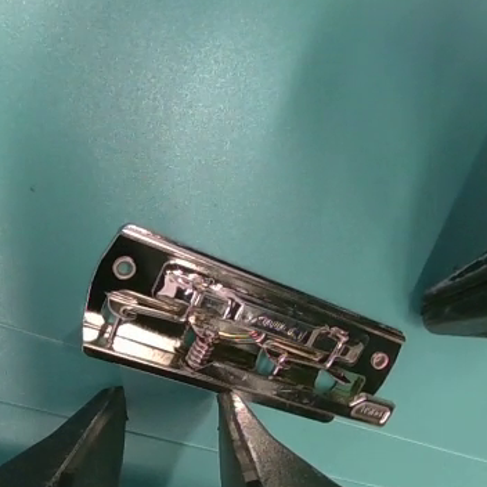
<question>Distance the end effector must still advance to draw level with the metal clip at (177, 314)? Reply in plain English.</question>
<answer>Along the gripper's pointing direction, the metal clip at (177, 314) lies ahead of the fingertips by 1.7 cm.</answer>
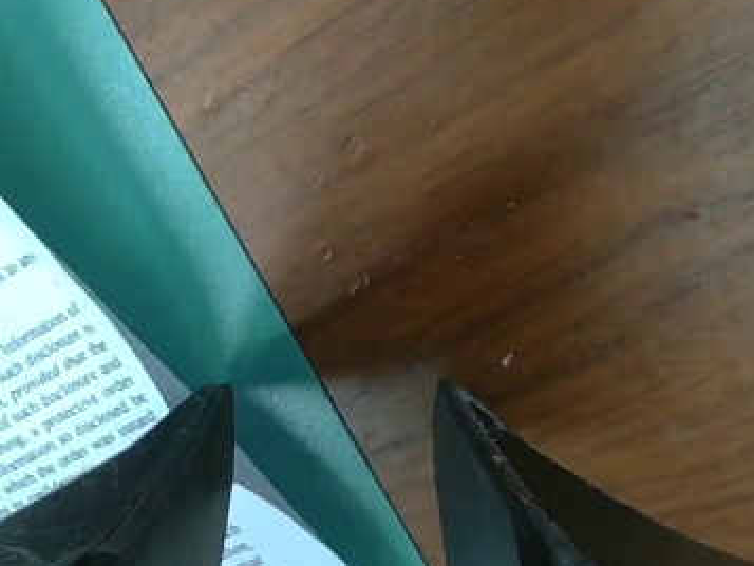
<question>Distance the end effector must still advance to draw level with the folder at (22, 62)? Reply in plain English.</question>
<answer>Along the gripper's pointing direction, the folder at (22, 62) lies ahead of the fingertips by 4.2 cm.</answer>
